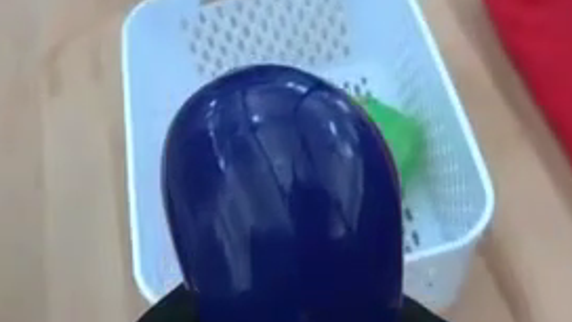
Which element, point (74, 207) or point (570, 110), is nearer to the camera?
point (570, 110)

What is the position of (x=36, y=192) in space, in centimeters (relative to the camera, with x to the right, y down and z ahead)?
(-16.0, 2.0, 42.7)

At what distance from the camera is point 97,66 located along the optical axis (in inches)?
19.06

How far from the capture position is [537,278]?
0.331 meters

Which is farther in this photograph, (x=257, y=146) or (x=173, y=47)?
(x=173, y=47)

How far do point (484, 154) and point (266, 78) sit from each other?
12.49 inches

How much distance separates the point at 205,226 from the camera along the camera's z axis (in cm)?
7.5

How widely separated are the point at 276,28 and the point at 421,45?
104 mm

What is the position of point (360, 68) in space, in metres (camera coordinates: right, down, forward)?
(0.044, -0.056, 0.425)

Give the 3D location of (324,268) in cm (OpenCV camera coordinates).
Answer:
(0.4, 1.2, 7.3)

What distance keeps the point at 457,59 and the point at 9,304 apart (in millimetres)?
302

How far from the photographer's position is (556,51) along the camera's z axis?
0.391 meters

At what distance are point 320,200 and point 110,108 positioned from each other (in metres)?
0.406

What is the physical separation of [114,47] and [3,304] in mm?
203

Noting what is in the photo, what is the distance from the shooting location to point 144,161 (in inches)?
12.63

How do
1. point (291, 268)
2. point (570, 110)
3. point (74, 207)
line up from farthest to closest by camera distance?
point (74, 207)
point (570, 110)
point (291, 268)

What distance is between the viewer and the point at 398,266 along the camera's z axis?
80 millimetres

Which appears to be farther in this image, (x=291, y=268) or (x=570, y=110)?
(x=570, y=110)

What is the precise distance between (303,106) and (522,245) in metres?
0.292

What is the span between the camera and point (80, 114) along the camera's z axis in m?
0.459

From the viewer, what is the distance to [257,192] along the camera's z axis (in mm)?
73

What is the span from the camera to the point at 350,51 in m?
0.421

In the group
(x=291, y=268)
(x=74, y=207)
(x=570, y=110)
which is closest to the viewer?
(x=291, y=268)
